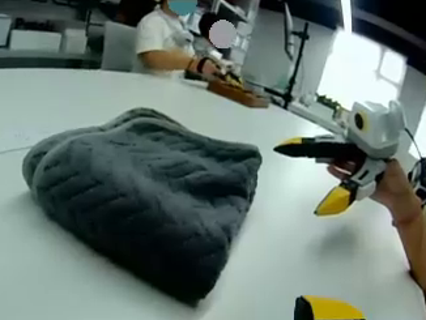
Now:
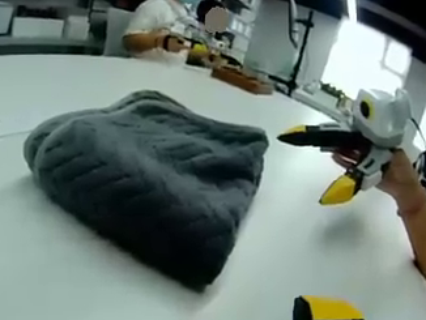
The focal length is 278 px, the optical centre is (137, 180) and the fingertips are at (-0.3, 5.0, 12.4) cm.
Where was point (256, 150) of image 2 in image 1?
[250, 167]
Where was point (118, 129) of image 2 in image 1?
[114, 148]
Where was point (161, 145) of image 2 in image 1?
[156, 164]
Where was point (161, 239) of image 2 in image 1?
[155, 256]
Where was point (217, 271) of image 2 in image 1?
[210, 286]
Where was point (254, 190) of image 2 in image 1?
[247, 206]
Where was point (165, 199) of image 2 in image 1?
[159, 218]
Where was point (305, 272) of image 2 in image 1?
[299, 283]
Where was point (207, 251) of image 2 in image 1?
[200, 268]
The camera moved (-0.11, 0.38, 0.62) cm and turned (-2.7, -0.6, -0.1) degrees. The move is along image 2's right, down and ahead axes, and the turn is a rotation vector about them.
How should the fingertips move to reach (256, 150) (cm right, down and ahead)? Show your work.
In image 1: (250, 167)
Lens distortion: too large to triangulate
Depth ~ 24.8 cm
Right of the camera ~ 11.4 cm
Down from the camera ~ -2.8 cm
Offset = (right, down, depth) - fingertips = (11.4, -2.8, 24.8) - (-0.3, 5.0, 12.4) = (11.7, -7.8, 12.4) cm
Between the fingers? no
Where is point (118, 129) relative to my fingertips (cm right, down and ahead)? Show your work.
In image 1: (114, 148)
Lens distortion: small
Without the rotation = (114, 148) rotated by (2.7, 0.6, 0.1) degrees = (117, 135)
Disparity in y = 135 - 129 = 6 px, too small to triangulate
Depth ~ 24.6 cm
Right of the camera = (x - centre x) * depth / focal length = (118 - 137) * 24.6 / 278 = -1.7 cm
Down from the camera = (y - centre y) * depth / focal length = (129 - 180) * 24.6 / 278 = -4.5 cm
Offset = (right, down, depth) - fingertips = (-1.7, -4.5, 24.6) - (-0.3, 5.0, 12.4) = (-1.4, -9.5, 12.2) cm
Between the fingers? no
